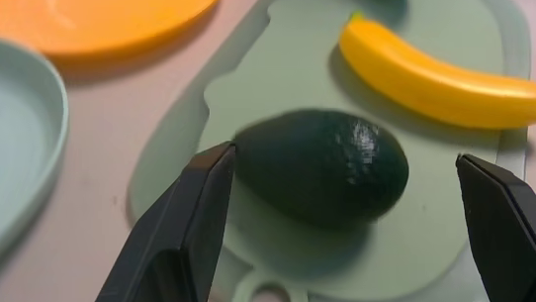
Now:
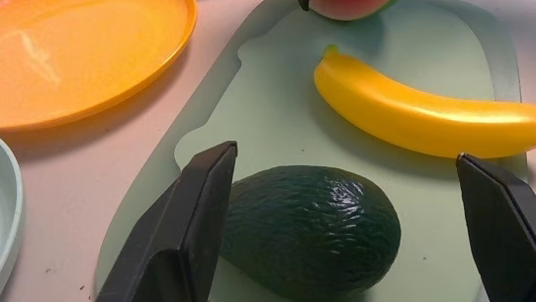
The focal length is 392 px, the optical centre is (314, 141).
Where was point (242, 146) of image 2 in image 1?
[266, 94]
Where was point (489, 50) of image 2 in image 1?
[505, 32]
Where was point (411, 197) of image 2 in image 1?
[418, 155]
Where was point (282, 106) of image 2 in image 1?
[306, 63]
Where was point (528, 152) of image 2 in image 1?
[529, 127]
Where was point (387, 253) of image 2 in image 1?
[394, 189]
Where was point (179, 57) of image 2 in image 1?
[211, 9]
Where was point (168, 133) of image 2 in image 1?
[198, 76]
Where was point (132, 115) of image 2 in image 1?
[165, 56]
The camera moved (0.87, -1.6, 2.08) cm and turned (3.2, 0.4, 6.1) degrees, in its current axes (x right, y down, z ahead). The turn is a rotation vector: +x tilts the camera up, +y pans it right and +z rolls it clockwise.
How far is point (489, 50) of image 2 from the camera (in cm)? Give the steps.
In image 1: (505, 32)
Lens distortion: small
With the camera's turn undone = (505, 32) rotated by (-3.2, -0.4, -6.1) degrees = (488, 36)
Parallax in y = 36 - 50 = -14 px
Pixels from centre = 36 - 141 = -105 px
Depth = (focal length * move down - pixels from centre * move ahead) / parallax = (392 * (-1.6) - (-105) * 2.08) / (-14) = (-627.2 - (-218.4)) / (-14) = -408.8 / (-14) = 29.2 cm
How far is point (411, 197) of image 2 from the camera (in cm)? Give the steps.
In image 1: (418, 155)
Lens distortion: small
With the camera's turn undone = (418, 155) rotated by (-3.2, -0.4, -6.1) degrees = (417, 166)
Parallax in y = 166 - 197 = -31 px
Pixels from centre = 166 - 141 = 25 px
Depth = (focal length * move down - pixels from centre * move ahead) / parallax = (392 * (-1.6) - 25 * 2.08) / (-31) = (-627.2 - 52) / (-31) = -679.2 / (-31) = 21.9 cm
